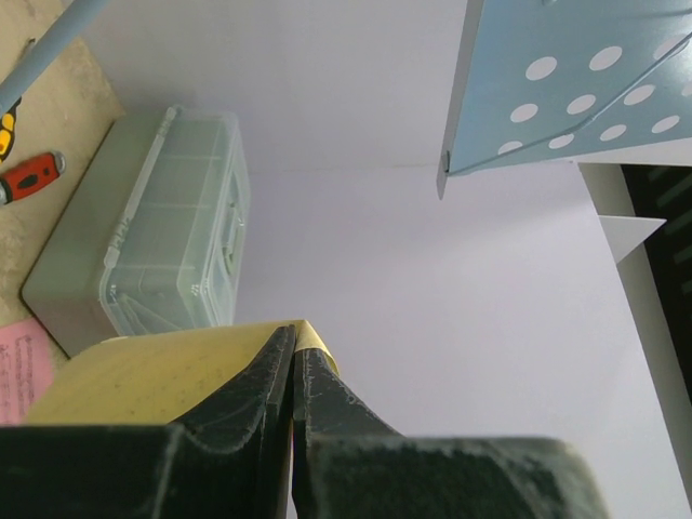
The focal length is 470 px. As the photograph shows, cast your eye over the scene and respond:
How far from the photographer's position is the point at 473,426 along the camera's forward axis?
78.2 cm

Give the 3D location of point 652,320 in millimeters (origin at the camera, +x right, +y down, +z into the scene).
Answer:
(1331, 266, 2092)

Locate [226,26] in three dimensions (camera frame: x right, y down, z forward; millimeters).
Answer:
(-179, -348, 685)

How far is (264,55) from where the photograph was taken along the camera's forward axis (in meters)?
0.74

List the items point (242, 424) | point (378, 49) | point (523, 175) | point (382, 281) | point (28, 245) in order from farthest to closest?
point (523, 175) → point (382, 281) → point (378, 49) → point (28, 245) → point (242, 424)

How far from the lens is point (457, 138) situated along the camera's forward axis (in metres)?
0.33

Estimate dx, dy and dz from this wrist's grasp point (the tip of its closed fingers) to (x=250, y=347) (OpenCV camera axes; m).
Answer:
(-0.019, 0.007, 0.022)

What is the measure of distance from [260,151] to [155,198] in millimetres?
359

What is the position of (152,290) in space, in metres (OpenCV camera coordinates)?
(-0.222, 0.035, 0.523)

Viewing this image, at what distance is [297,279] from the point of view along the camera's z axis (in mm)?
900

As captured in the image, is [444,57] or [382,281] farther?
[382,281]

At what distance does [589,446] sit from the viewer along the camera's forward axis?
769 mm

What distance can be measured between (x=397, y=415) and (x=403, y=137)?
0.53 metres

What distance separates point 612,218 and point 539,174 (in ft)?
0.88

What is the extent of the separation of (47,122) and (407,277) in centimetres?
63.3

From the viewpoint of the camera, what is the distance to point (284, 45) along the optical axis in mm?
724

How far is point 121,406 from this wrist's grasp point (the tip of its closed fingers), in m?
0.08

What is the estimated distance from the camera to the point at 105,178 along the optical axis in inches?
25.38

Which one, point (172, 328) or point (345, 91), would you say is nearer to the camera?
point (172, 328)

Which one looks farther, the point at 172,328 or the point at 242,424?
the point at 172,328

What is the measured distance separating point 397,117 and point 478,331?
0.42m

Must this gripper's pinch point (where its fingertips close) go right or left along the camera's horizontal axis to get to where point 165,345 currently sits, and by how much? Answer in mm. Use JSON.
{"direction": "left", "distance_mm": 57}

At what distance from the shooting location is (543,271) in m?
0.90

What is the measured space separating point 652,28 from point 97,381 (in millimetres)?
379

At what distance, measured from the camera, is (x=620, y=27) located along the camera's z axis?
0.30m

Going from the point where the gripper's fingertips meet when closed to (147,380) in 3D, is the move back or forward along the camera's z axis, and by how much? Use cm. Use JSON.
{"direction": "forward", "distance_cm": 2.6}

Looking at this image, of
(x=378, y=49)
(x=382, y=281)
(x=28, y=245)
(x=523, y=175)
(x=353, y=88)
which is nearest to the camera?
(x=28, y=245)
